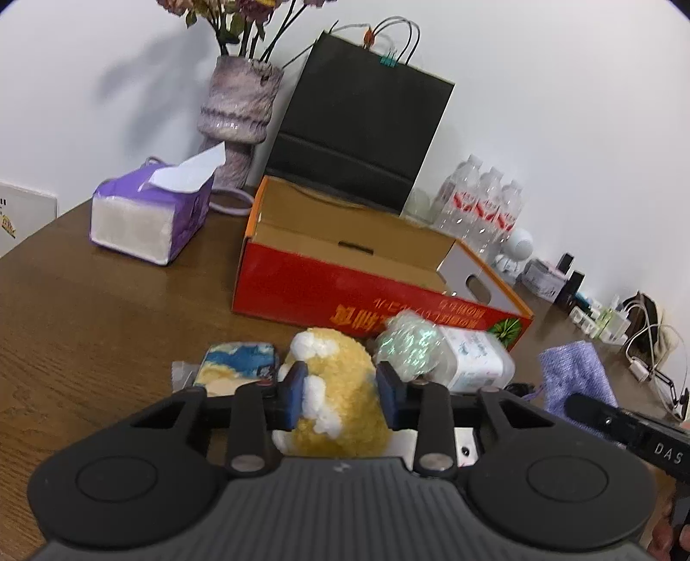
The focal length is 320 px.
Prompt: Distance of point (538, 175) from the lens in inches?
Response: 25.8 in.

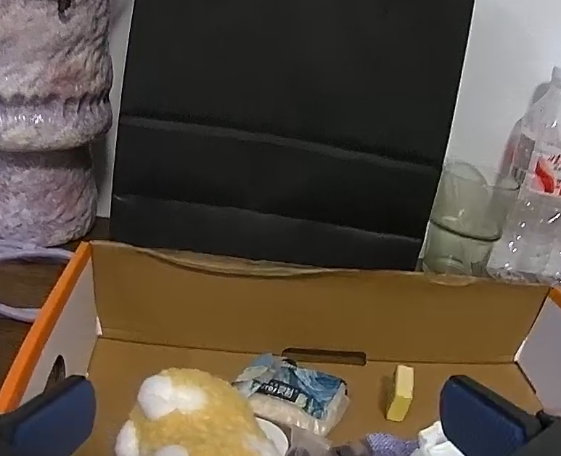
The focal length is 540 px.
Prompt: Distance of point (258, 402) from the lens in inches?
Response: 11.6 in.

